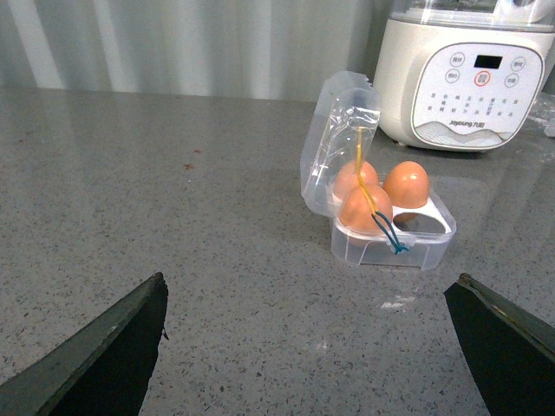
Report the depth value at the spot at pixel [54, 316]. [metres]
It's about 0.224 m away.
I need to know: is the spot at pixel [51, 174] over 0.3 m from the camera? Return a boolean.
True
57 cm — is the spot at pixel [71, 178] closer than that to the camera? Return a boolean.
True
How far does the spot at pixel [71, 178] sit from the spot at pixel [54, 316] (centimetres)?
It comes to 21.4 cm.
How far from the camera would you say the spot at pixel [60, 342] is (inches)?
Its depth is about 8.2 in.
